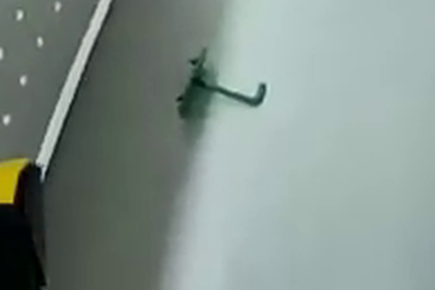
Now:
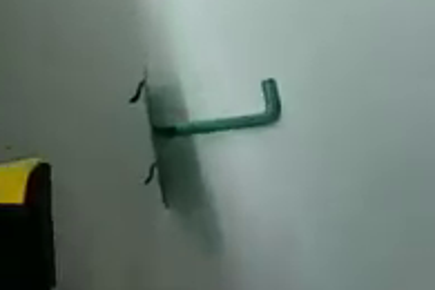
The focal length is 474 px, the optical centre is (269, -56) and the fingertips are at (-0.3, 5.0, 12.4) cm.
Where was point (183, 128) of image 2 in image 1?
[209, 85]
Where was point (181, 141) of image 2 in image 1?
[204, 92]
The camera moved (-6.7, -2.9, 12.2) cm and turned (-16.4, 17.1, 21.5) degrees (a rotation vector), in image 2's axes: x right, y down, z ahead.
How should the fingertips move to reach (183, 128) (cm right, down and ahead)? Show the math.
Same point in image 1: (209, 85)
Lens distortion: large, but it has little effect on this depth
Without the rotation = (209, 85) rotated by (16.4, -17.1, -21.5) degrees = (98, -9)
Shift in y = -9 - 128 = -137 px
Pixels from centre = -9 - (-56) = 47 px
Depth = (focal length · move down - pixels from centre · move ahead) / shift = (474 · (-2.9) - 47 · 12.2) / (-137) = (-1374.6 - 573.4) / (-137) = -1948 / (-137) = 14.2 cm
Right of the camera ≈ -2.7 cm
Down from the camera ≈ 5.9 cm
From the fingertips = (right, down, depth) - fingertips = (-2.7, 5.9, 14.2) - (-0.3, 5.0, 12.4) = (-2.4, 0.9, 1.8) cm
Between the fingers? no
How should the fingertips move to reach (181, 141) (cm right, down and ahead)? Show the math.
Same point in image 1: (204, 92)
Lens distortion: large, but it has little effect on this depth
Without the rotation = (204, 92) rotated by (16.4, -17.1, -21.5) degrees = (97, 0)
Shift in y = 0 - 141 = -141 px
Pixels from centre = 0 - (-56) = 56 px
Depth = (focal length · move down - pixels from centre · move ahead) / shift = (474 · (-2.9) - 56 · 12.2) / (-141) = (-1374.6 - 683.2) / (-141) = -2057.8 / (-141) = 14.6 cm
Right of the camera ≈ -2.9 cm
Down from the camera ≈ 6.5 cm
From the fingertips = (right, down, depth) - fingertips = (-2.9, 6.5, 14.6) - (-0.3, 5.0, 12.4) = (-2.6, 1.5, 2.2) cm
Between the fingers? no
